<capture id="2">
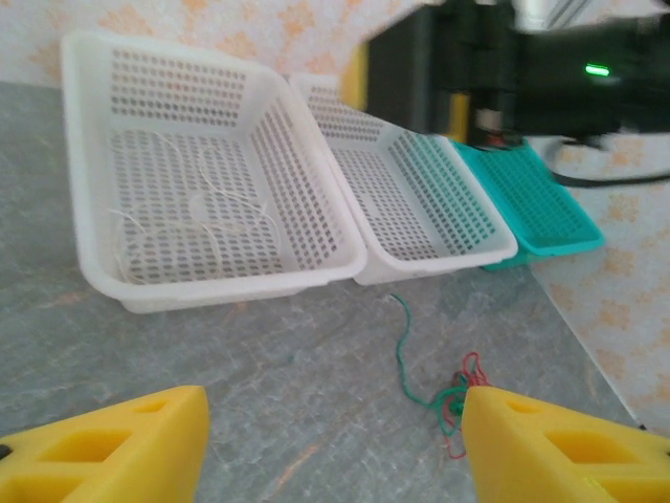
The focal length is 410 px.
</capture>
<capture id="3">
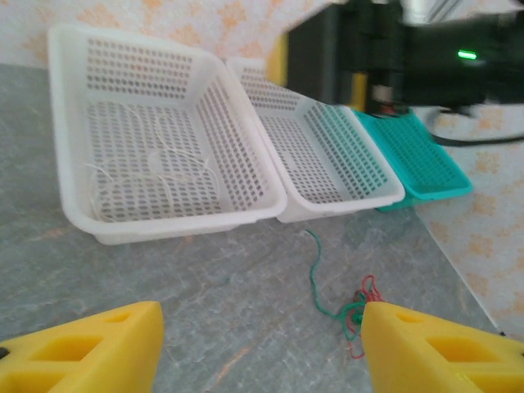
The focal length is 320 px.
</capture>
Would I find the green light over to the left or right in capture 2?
Right
